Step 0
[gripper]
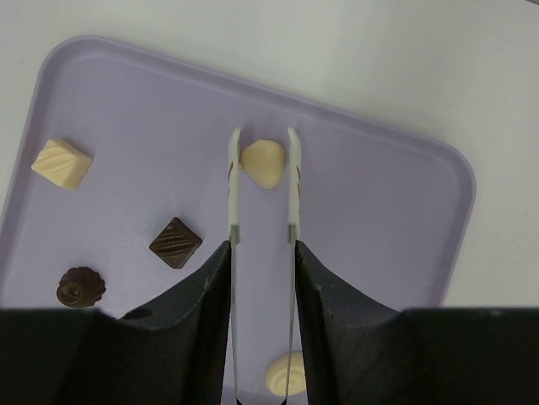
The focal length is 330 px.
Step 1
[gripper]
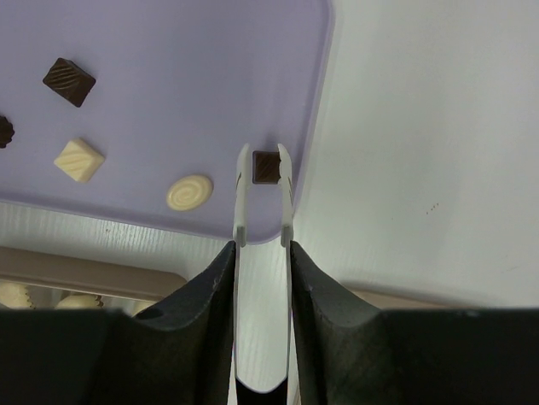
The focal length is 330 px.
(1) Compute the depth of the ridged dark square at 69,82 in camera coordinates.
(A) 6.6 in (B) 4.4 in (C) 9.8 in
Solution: (C)
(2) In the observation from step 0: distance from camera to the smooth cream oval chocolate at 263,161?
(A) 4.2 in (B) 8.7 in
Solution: (B)
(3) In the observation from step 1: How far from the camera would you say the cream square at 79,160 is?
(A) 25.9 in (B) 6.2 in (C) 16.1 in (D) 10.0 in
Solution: (D)
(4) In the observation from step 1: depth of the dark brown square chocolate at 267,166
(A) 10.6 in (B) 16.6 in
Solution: (A)
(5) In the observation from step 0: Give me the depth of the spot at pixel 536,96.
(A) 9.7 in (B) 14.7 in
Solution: (A)
